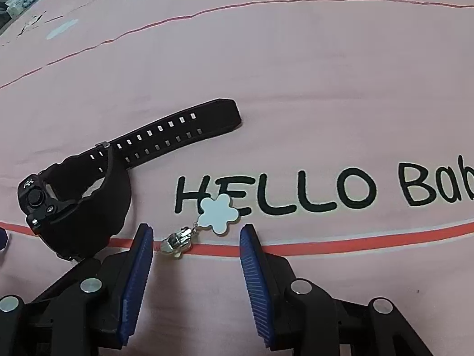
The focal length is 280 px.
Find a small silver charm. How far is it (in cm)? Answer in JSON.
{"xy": [176, 241], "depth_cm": 13.2}
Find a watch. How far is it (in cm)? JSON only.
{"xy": [86, 205], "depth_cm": 12.2}
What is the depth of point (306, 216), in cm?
12.0
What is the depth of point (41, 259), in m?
0.15
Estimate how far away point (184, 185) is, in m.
0.15
